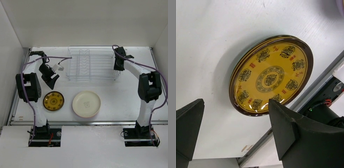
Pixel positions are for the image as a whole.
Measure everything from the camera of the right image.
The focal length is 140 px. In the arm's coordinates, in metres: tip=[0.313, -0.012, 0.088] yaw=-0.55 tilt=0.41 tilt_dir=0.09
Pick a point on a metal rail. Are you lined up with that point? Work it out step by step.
Metal rail: at (324, 81)
Where the gripper would land: (220, 69)
Gap right in the picture ≈ 0.248 m
Gap up in the picture ≈ -0.086 m
Picture right, in the arm's axes = (cos(yaw), sin(yaw)) = (cos(-0.55), sin(-0.55)) = (0.853, -0.523)
Picture up, in the arm's axes = (-sin(yaw), cos(yaw)) = (0.523, 0.853)
Move = gap right × picture right + gap up × picture up = 0.248 × (0.853, -0.523) + (-0.086) × (0.523, 0.853) = (0.167, -0.203) m
Target = tip + move = (0.313, -0.012) + (0.167, -0.203) = (0.480, -0.215) m
Distance to move = √(0.167² + (-0.203)²) = 0.263 m
Lined up (within 0.02 m)? 0.263 ≥ 0.02, so no
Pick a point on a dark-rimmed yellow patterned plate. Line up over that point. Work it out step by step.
Dark-rimmed yellow patterned plate: at (271, 75)
Where the gripper would land: (220, 69)
Gap right in the picture ≈ 0.084 m
Gap up in the picture ≈ -0.025 m
Picture right, in the arm's axes = (cos(yaw), sin(yaw)) = (cos(-0.55), sin(-0.55)) = (0.853, -0.523)
Picture up, in the arm's axes = (-sin(yaw), cos(yaw)) = (0.523, 0.853)
Move = gap right × picture right + gap up × picture up = 0.084 × (0.853, -0.523) + (-0.025) × (0.523, 0.853) = (0.059, -0.065) m
Target = tip + move = (0.313, -0.012) + (0.059, -0.065) = (0.372, -0.077) m
Distance to move = √(0.059² + (-0.065)²) = 0.088 m
Already lined up (within 0.02 m)? 0.088 ≥ 0.02, so no
